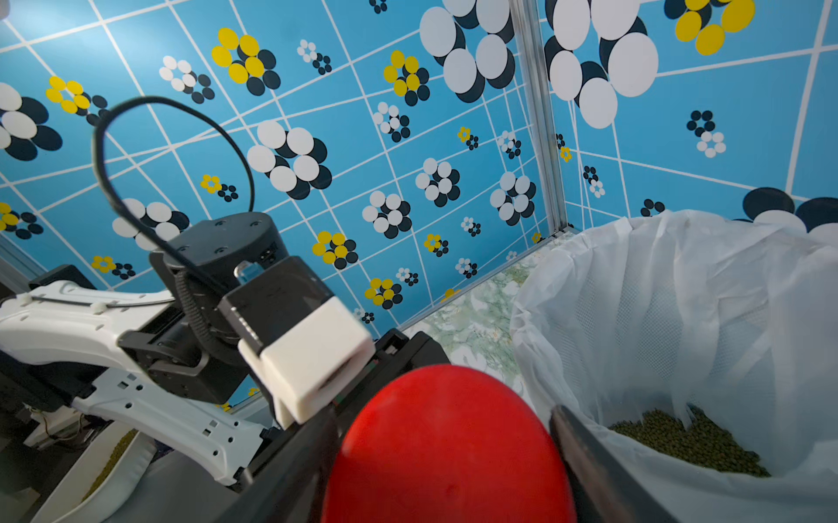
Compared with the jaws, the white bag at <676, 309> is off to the right.
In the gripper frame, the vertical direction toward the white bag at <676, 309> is down.
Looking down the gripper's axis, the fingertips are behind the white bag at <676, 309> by 0.202 m.
